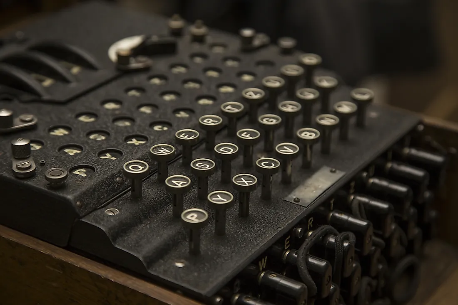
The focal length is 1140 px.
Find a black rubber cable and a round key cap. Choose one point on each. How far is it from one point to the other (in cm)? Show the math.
Black rubber cable: at (306, 252), depth ≈ 58.9 cm
Round key cap: at (195, 227), depth ≈ 55.9 cm
Difference across the image ≈ 5.8 cm
Depth difference = 58.9 − 55.9 = 3.0 cm
Total distance = √(difference across the image² + depth difference²) = √(5.8² + 3.0²) = 6.5 cm
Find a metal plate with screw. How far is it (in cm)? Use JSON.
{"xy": [314, 186], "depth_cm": 63.0}
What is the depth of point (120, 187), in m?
0.60
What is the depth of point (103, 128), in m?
0.66
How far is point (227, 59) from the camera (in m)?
0.76
